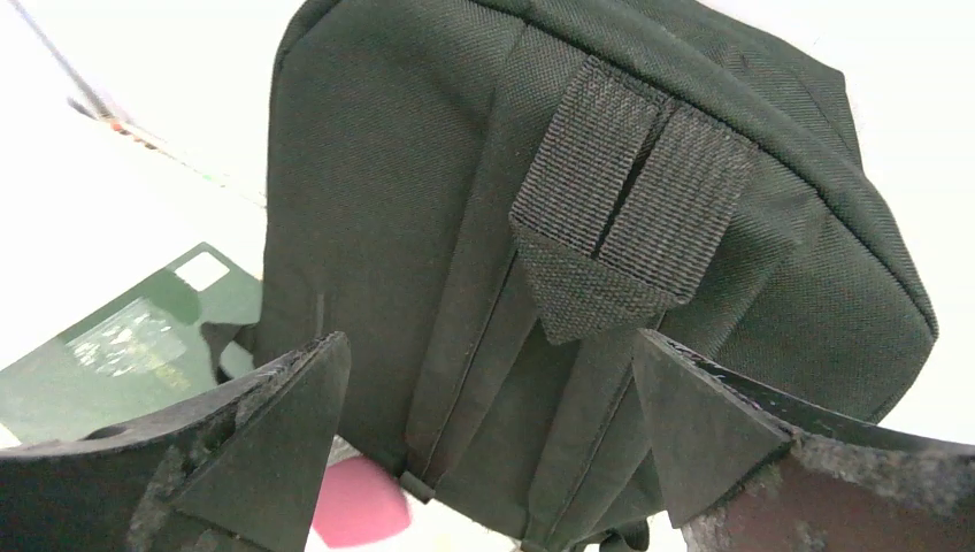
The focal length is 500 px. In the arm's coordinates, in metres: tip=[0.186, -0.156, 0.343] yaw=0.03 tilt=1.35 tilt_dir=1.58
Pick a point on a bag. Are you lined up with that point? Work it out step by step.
Bag: at (567, 177)
Where the gripper would land if lowered vertically: (459, 444)
Error right in the picture ≈ 0.019 m
Error up in the picture ≈ 0.038 m
Picture right, in the arm's axes = (cos(yaw), sin(yaw)) = (cos(0.03), sin(0.03)) = (1.000, 0.030)
Picture up, in the arm's axes = (-sin(yaw), cos(yaw)) = (-0.030, 1.000)
Move = error right * picture right + error up * picture up = 0.019 * (1.000, 0.030) + 0.038 * (-0.030, 1.000) = (0.018, 0.039) m
New position = tip + move = (0.186, -0.156) + (0.018, 0.039) = (0.204, -0.117) m
Distance to move = sqrt(0.018^2 + 0.039^2) = 0.043 m
Lined up (within 0.02 m)? 0.043 >= 0.02, so no
